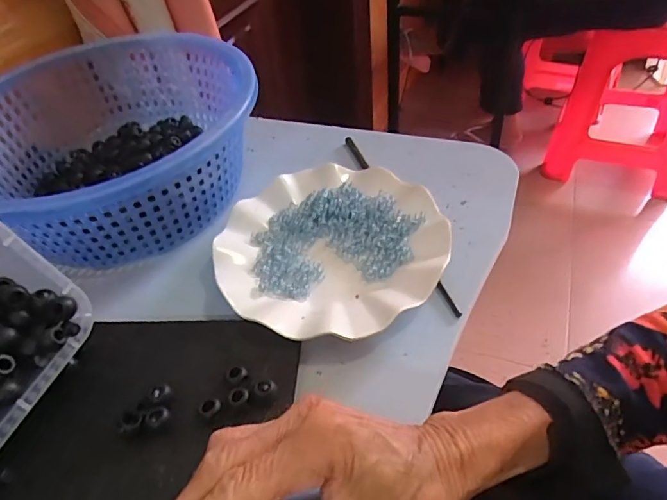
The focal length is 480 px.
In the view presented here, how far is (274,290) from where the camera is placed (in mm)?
368

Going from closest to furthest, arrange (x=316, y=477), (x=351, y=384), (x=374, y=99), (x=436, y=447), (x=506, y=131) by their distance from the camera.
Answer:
(x=316, y=477)
(x=436, y=447)
(x=351, y=384)
(x=506, y=131)
(x=374, y=99)

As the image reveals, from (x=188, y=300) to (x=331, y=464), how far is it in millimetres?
223

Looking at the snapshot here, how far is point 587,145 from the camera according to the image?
5.008 feet

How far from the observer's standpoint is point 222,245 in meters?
0.394

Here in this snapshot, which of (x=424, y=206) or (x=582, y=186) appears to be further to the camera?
(x=582, y=186)

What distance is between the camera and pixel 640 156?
148.5 cm

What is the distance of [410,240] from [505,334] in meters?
0.876

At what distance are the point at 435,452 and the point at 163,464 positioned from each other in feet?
0.520

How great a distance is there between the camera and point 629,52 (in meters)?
1.331

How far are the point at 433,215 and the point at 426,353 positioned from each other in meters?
0.120

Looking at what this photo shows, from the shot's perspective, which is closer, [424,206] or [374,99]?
[424,206]

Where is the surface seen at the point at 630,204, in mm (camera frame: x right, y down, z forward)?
(932, -142, 1515)

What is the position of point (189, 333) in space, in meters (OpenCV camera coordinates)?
(-0.105, 0.060, 0.352)

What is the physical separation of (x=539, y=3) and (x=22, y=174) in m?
1.360

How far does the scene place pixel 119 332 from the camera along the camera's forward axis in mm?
360

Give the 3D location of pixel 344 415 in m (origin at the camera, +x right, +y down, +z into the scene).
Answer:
(0.005, 0.076, 0.223)

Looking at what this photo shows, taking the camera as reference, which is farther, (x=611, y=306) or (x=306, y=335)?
(x=611, y=306)

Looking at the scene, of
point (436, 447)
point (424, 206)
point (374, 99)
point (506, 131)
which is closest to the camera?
point (436, 447)

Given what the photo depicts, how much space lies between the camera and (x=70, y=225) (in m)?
0.356

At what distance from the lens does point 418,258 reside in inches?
14.54

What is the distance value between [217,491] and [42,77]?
0.511 meters

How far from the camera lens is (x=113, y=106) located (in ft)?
1.787
